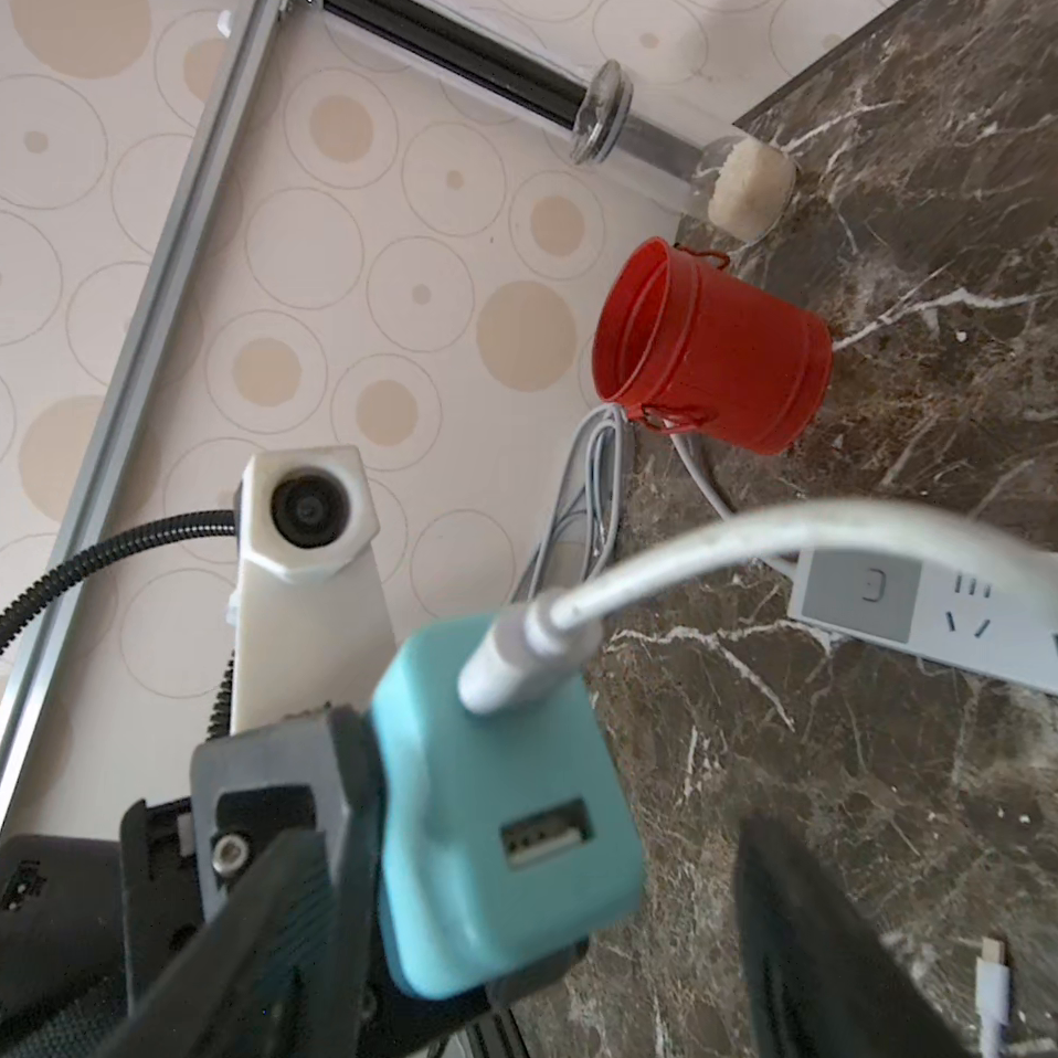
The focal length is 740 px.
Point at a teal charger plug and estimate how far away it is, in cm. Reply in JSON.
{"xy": [509, 836], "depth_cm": 9.4}
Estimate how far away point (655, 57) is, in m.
0.665
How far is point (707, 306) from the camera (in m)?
0.416
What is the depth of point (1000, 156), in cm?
36.5
